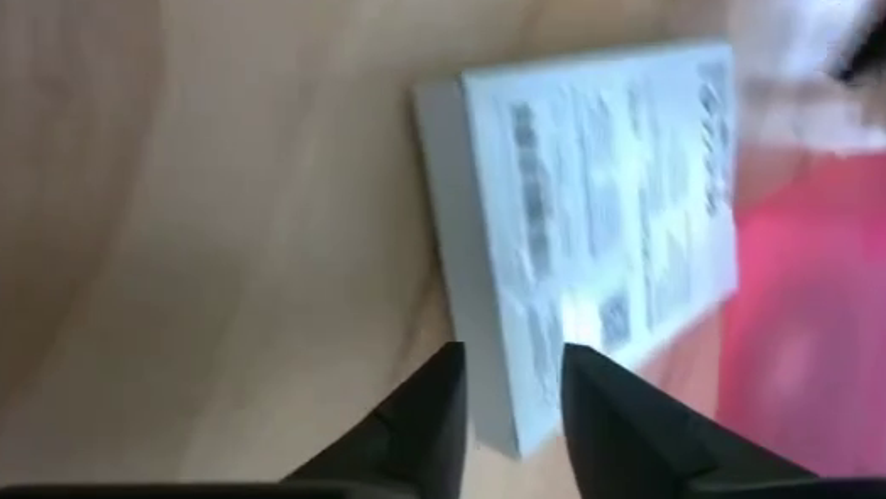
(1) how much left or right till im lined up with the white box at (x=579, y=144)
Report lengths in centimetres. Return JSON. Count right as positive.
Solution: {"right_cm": 1.3}
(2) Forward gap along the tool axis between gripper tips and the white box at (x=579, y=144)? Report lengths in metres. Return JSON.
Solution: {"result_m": 0.026}
